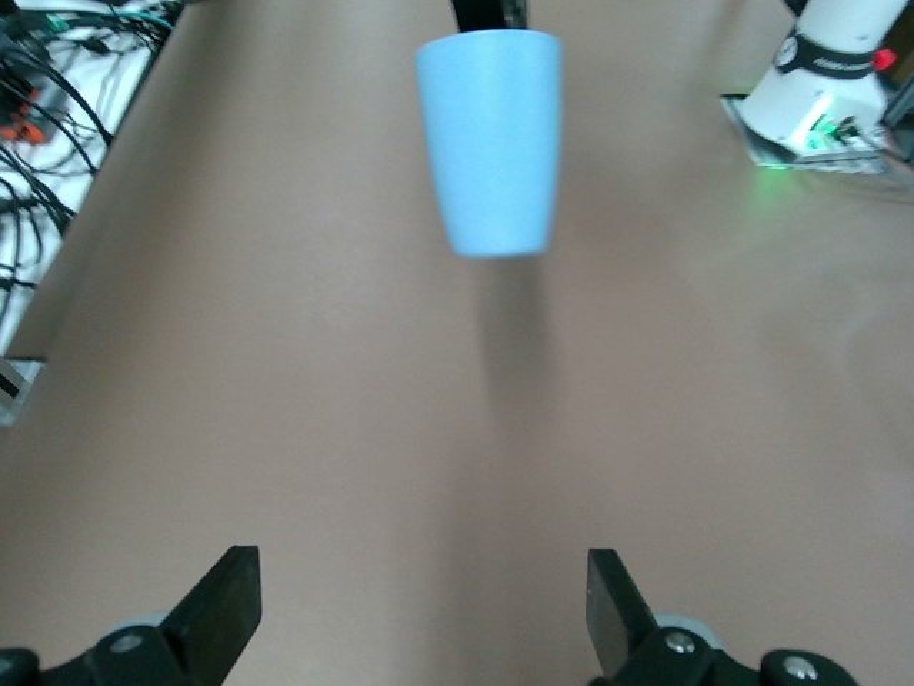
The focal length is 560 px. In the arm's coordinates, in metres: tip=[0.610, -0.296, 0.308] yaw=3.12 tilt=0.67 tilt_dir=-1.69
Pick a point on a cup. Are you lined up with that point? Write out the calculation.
Cup: pixel (490, 85)
Going straight down, the gripper lands at: (422, 652)
Error right in the image ~ 0.029 m
Error up in the image ~ 0.239 m
Image right, in the arm's axes = (cos(yaw), sin(yaw)) = (cos(3.12), sin(3.12)) = (-1.000, 0.022)
Image up, in the arm's axes = (-sin(yaw), cos(yaw)) = (-0.022, -1.000)
Move = error right * image right + error up * image up = 0.029 * (-1.000, 0.022) + 0.239 * (-0.022, -1.000) = (-0.034, -0.238) m
Goal = tip + move = (0.610, -0.296) + (-0.034, -0.238) = (0.576, -0.534) m
Distance to move = sqrt((-0.034)**2 + (-0.238)**2) = 0.240 m
Lined up (within 0.02 m)? 0.240 >= 0.02, so no
